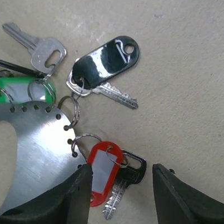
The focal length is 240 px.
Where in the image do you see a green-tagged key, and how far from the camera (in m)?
[10, 90], 0.179 m

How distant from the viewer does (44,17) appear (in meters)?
0.176

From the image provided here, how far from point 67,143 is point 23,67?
6.3 cm

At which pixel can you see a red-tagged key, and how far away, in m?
(102, 171), 0.167 m

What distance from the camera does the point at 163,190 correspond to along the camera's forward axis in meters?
0.101

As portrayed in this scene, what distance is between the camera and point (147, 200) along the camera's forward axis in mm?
165

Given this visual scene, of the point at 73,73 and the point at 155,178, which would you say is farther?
the point at 73,73

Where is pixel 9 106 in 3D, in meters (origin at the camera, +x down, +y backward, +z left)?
(-0.003, -0.181, 0.075)

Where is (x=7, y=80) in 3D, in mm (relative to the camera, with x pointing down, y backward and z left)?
(-22, -179, 75)

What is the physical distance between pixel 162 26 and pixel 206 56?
35 mm

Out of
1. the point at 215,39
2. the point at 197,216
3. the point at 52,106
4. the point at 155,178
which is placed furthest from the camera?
the point at 52,106

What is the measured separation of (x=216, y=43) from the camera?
0.151 m

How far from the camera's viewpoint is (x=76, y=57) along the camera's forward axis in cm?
17.2

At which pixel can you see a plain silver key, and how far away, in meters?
(38, 46), 0.177 meters

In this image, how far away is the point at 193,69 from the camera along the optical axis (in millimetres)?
154

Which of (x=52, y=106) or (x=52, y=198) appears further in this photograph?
(x=52, y=106)

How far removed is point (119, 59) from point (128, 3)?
0.125 ft

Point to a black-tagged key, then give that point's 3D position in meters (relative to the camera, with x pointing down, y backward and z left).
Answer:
[105,61], at (-0.034, -0.164, 0.004)

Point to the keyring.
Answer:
(32, 145)

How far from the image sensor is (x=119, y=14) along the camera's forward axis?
0.164 m

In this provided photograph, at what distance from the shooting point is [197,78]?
0.154 m
